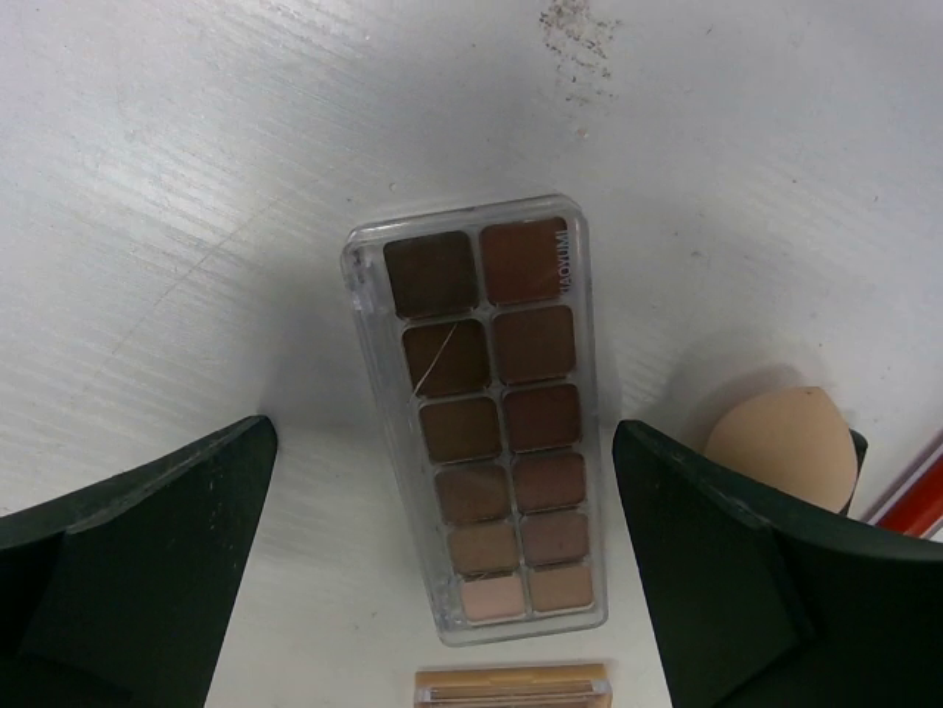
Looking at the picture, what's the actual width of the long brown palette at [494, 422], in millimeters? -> about 54 millimeters
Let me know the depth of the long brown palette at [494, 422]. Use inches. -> about 5.7 inches
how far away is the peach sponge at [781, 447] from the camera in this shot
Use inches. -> about 5.1 inches
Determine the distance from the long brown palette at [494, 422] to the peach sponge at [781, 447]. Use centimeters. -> about 6.6 centimeters
